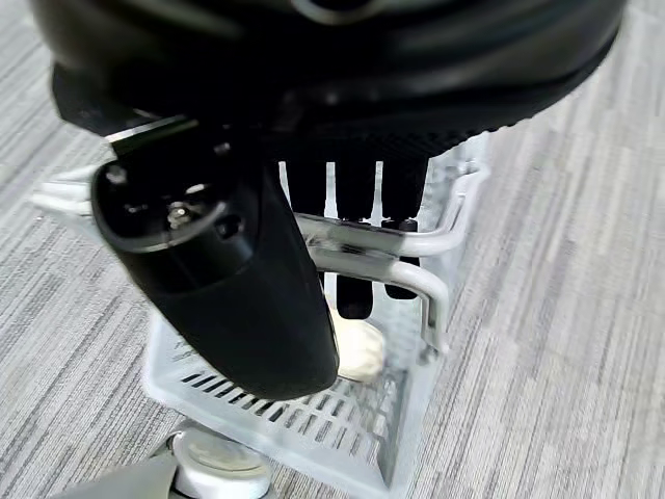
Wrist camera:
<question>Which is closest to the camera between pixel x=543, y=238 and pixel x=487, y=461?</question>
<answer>pixel x=487, y=461</answer>
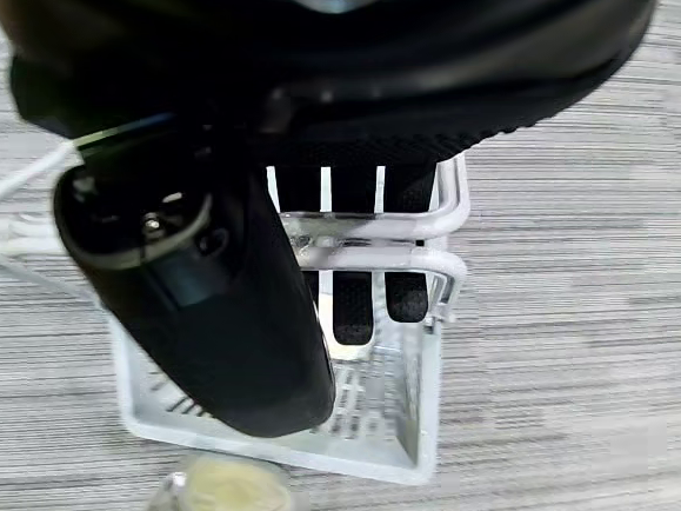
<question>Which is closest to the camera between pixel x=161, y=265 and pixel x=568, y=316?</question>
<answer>pixel x=161, y=265</answer>
